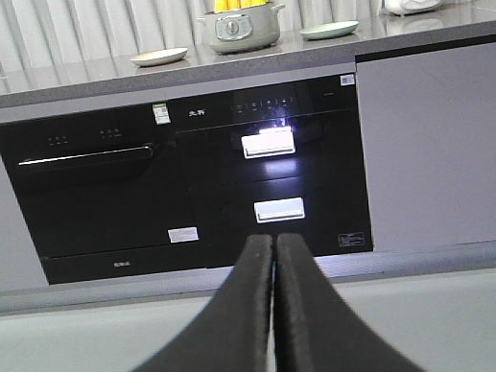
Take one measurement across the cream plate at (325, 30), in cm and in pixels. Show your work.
True size ≈ 17.4 cm
Edge pixels: (301, 34), (356, 27)
Size in the image = √((356 − 301)² + (34 − 27)²) = 55 px
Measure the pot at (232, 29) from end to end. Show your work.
True size ≈ 23.4 cm
Edge pixels: (206, 34), (277, 22)
Size in the image = √((277 − 206)² + (34 − 22)²) = 72 px
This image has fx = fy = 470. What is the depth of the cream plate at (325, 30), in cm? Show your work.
Distance from the camera = focal length × true size / size in the image = 470 × 17.4 / 55 = 148.7 cm
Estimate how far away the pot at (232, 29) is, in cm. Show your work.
Distance from the camera = focal length × true size / size in the image = 470 × 23.4 / 72 = 152.8 cm
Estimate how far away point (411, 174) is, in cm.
151.3
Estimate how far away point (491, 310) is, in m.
1.414
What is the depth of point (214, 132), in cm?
150.4
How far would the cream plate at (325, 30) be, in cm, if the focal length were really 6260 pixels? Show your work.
Distance from the camera = focal length × true size / size in the image = 6260 × 17.4 / 55 = 1980.4 cm
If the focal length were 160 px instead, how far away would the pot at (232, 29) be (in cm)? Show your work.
Distance from the camera = focal length × true size / size in the image = 160 × 23.4 / 72 = 52.0 cm
